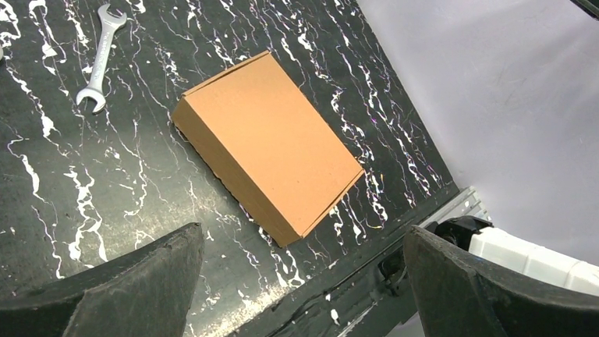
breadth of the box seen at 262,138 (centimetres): 26.4
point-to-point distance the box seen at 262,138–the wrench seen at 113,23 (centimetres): 28.1
